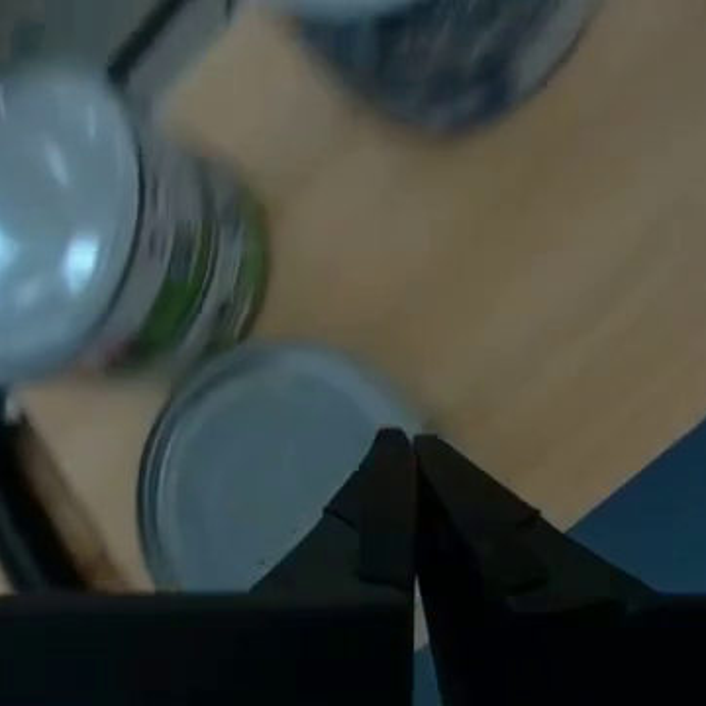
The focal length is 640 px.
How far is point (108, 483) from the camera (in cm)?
22.6
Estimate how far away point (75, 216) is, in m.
0.155
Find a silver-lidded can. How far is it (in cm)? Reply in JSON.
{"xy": [77, 228], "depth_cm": 15.4}
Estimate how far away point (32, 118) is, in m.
0.163
